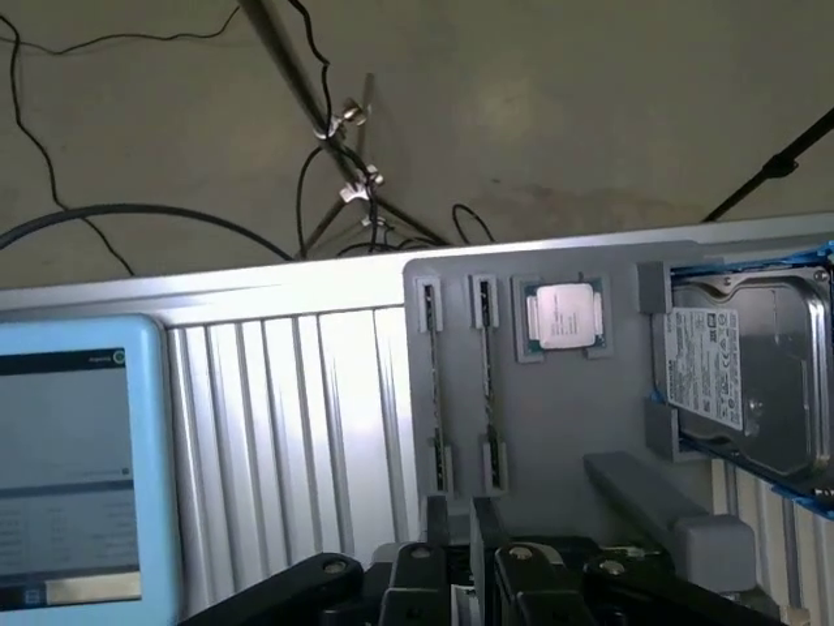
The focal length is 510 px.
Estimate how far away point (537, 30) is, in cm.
119.7
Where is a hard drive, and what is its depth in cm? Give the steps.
Location: (746, 378)
Endpoints: (743, 271), (748, 469)
Span in the image = sqrt((748 - 743)**2 + (469 - 271)**2) = 198 px
True span ~ 10.1 cm
Depth = focal length * true span / span in the image = 510 * 10.1 / 198 = 26.0 cm
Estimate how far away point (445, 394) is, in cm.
35.1
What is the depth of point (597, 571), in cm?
9.3
